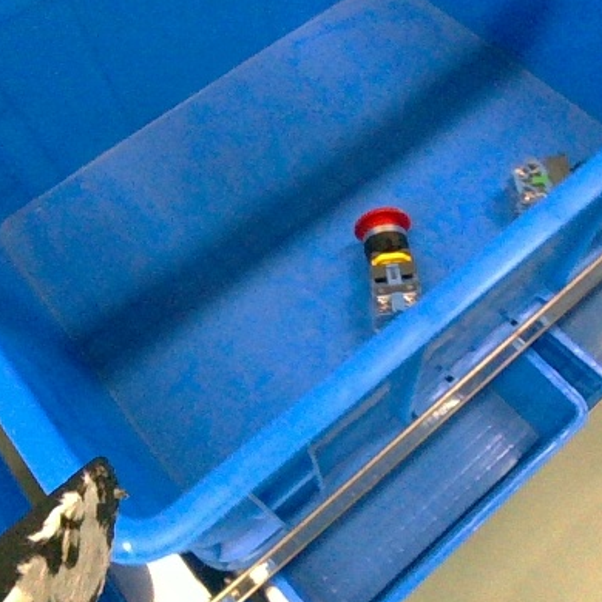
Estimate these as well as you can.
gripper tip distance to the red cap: 33.3 centimetres
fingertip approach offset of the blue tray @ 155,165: 40.0 centimetres
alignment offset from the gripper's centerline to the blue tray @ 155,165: left by 13.5 centimetres; down by 5.9 centimetres
